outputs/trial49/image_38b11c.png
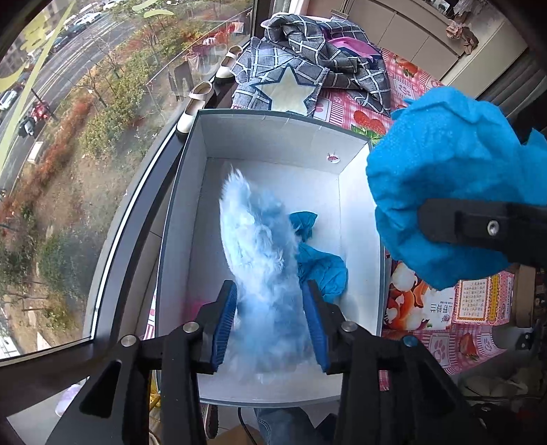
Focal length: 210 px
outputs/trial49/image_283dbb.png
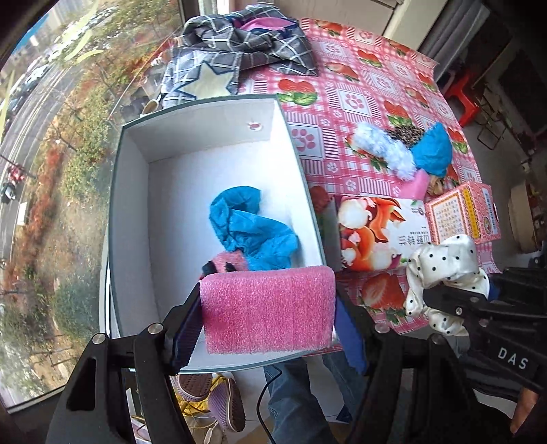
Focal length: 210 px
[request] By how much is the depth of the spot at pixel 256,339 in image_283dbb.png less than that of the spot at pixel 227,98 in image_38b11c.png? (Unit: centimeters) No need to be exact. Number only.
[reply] 72
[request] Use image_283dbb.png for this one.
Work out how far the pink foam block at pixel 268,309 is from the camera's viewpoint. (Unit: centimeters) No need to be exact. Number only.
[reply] 10
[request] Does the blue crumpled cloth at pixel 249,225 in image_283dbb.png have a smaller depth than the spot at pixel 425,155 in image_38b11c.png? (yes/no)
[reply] no
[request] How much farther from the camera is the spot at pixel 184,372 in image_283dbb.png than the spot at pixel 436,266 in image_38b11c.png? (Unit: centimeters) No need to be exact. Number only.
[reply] 7
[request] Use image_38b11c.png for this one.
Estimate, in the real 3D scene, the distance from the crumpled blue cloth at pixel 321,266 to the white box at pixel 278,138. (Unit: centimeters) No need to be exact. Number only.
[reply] 17
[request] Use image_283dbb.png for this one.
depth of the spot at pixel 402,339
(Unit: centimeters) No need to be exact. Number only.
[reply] 6
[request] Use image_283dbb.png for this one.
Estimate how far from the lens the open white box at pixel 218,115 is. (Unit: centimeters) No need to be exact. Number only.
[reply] 24
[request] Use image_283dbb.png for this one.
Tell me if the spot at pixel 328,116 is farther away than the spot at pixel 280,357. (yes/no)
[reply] yes
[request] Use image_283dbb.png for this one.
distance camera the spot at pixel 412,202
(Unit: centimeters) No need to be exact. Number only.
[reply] 24
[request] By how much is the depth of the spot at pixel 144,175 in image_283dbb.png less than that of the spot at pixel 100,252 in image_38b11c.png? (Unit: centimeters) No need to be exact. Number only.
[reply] 31
